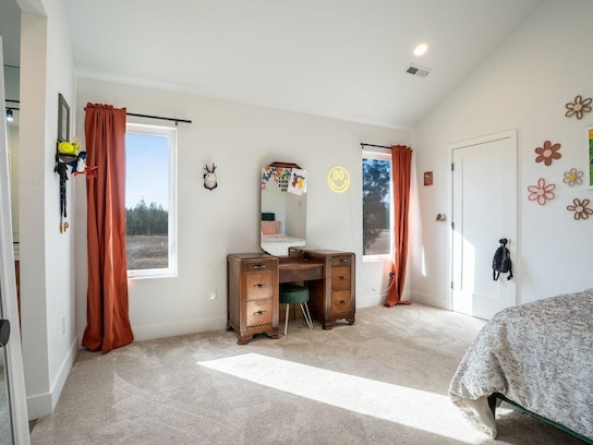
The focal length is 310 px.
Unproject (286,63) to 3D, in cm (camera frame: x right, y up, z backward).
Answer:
(-10, 154, -302)

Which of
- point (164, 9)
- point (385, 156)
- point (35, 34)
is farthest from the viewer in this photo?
point (385, 156)

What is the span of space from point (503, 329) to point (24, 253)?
2665 mm

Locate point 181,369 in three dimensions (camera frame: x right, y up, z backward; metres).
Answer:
(-0.86, -1.09, -2.30)

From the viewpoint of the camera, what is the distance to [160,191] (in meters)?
3.00

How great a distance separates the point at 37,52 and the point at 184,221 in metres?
1.64

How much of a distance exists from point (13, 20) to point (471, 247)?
459 cm

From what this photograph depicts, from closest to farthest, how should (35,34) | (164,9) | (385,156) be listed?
(35,34) → (164,9) → (385,156)

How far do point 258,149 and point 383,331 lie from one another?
229cm

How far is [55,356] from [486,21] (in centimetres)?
448

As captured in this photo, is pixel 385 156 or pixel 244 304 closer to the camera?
pixel 244 304

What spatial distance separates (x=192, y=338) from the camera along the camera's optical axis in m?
2.88

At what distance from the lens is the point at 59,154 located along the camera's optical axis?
1977mm

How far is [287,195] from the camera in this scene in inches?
136

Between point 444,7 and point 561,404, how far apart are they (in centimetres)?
304

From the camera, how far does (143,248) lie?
116 inches

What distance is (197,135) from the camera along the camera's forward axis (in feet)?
10.1

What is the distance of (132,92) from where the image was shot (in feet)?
9.26

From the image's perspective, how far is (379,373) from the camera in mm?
2299

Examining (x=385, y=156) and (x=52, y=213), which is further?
(x=385, y=156)

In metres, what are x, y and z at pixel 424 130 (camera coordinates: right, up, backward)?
(1.71, 1.23, -4.21)

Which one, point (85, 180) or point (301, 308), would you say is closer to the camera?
point (85, 180)

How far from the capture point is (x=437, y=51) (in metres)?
3.23
